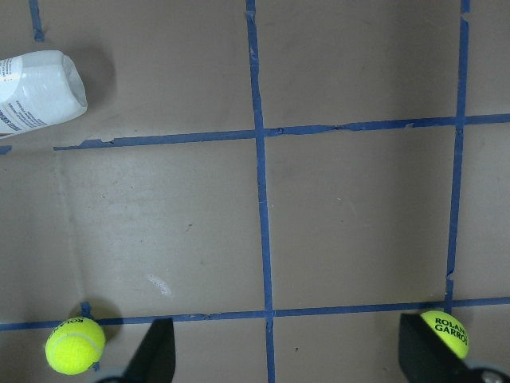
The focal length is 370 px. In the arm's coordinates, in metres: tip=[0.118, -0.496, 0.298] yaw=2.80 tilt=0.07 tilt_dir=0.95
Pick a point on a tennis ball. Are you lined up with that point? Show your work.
Tennis ball: pixel (75, 345)
Going straight down, the gripper lands at: (272, 199)
Gap right in the picture ≈ -0.238 m
Gap up in the picture ≈ -0.166 m
Picture right, in the arm's axes = (cos(yaw), sin(yaw)) = (cos(2.80), sin(2.80)) = (-0.942, 0.335)
Picture up, in the arm's axes = (-sin(yaw), cos(yaw)) = (-0.335, -0.942)
Move = gap right * picture right + gap up * picture up = -0.238 * (-0.942, 0.335) + (-0.166) * (-0.335, -0.942) = (0.280, 0.077) m
Target = tip + move = (0.118, -0.496) + (0.280, 0.077) = (0.398, -0.419) m
Distance to move = sqrt(0.280^2 + 0.077^2) = 0.290 m
Lined up (within 0.02 m)? 0.290 >= 0.02, so no
